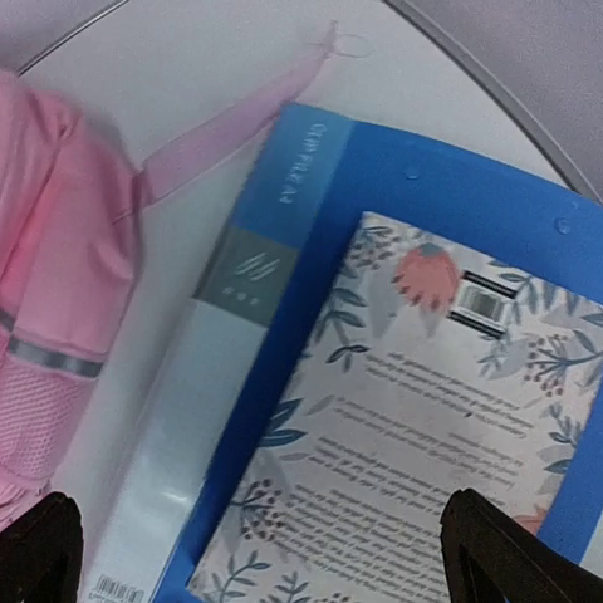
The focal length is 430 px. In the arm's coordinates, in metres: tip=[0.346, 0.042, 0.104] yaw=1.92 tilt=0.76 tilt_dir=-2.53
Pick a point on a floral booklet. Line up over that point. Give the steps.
Floral booklet: at (446, 376)
Spot straight below the gripper: (318, 475)
Offset right in the image ≈ 0.055 m
Offset up in the image ≈ 0.039 m
Image right, in the arm's axes = (cos(yaw), sin(yaw)) = (cos(1.92), sin(1.92)) = (-0.342, 0.940)
Image up, in the arm's axes = (-sin(yaw), cos(yaw)) = (-0.940, -0.342)
Move = offset right × image right + offset up × image up = 0.055 × (-0.342, 0.940) + 0.039 × (-0.940, -0.342) = (-0.055, 0.038) m
New position = tip + move = (0.346, 0.042) + (-0.055, 0.038) = (0.291, 0.080) m
Length of the move = √((-0.055)² + 0.038²) = 0.067 m
Lined up before the move (within 0.02 m)? 0.067 ≥ 0.02, so no
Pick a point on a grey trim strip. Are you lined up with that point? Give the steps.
Grey trim strip: at (30, 352)
Spot straight below the gripper: (318, 475)
Offset right in the image ≈ -0.151 m
Offset up in the image ≈ 0.055 m
Image right, in the arm's axes = (cos(yaw), sin(yaw)) = (cos(1.92), sin(1.92)) = (-0.342, 0.940)
Image up, in the arm's axes = (-sin(yaw), cos(yaw)) = (-0.940, -0.342)
Move = offset right × image right + offset up × image up = -0.151 × (-0.342, 0.940) + 0.055 × (-0.940, -0.342) = (0.000, -0.161) m
New position = tip + move = (0.346, 0.042) + (0.000, -0.161) = (0.346, -0.119) m
Length of the move = √(0.000² + (-0.161)²) = 0.161 m
Lined up (within 0.02 m)? 0.161 ≥ 0.02, so no
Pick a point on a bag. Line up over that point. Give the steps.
Bag: at (5, 207)
Spot straight below the gripper: (318, 475)
Offset right in the image ≈ -0.160 m
Offset up in the image ≈ 0.130 m
Image right, in the arm's axes = (cos(yaw), sin(yaw)) = (cos(1.92), sin(1.92)) = (-0.342, 0.940)
Image up, in the arm's axes = (-sin(yaw), cos(yaw)) = (-0.940, -0.342)
Move = offset right × image right + offset up × image up = -0.160 × (-0.342, 0.940) + 0.130 × (-0.940, -0.342) = (-0.067, -0.195) m
New position = tip + move = (0.346, 0.042) + (-0.067, -0.195) = (0.279, -0.153) m
Length of the move = √((-0.067)² + (-0.195)²) = 0.206 m
Lined up before the move (within 0.02 m)? 0.206 ≥ 0.02, so no
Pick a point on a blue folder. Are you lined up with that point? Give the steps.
Blue folder: at (466, 197)
Spot straight below the gripper: (318, 475)
Offset right in the image ≈ 0.077 m
Offset up in the image ≈ 0.124 m
Image right, in the arm's axes = (cos(yaw), sin(yaw)) = (cos(1.92), sin(1.92)) = (-0.342, 0.940)
Image up, in the arm's axes = (-sin(yaw), cos(yaw)) = (-0.940, -0.342)
Move = offset right × image right + offset up × image up = 0.077 × (-0.342, 0.940) + 0.124 × (-0.940, -0.342) = (-0.143, 0.030) m
New position = tip + move = (0.346, 0.042) + (-0.143, 0.030) = (0.203, 0.072) m
Length of the move = √((-0.143)² + 0.030²) = 0.146 m
Lined up (within 0.02 m)? 0.146 ≥ 0.02, so no
